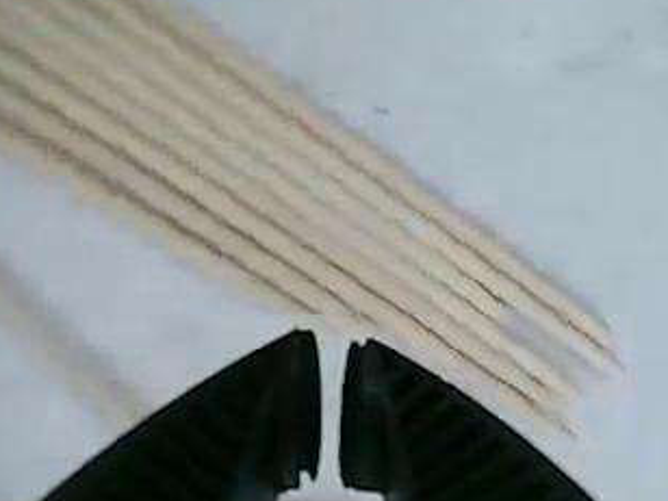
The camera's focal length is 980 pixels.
**Question:** Which one is closer to the lens, pixel (656, 469) or pixel (70, 280), in this image?
**Answer:** pixel (70, 280)

**Question:** How much distance separates the camera from pixel (458, 142)?
**Answer:** around 24.4 cm

**Question:** Is pixel (105, 148) or pixel (230, 393) the nearer one?
**Answer:** pixel (230, 393)

**Question:** From where this photo was taken, how far away is pixel (18, 432)?
**Answer:** around 23.4 cm

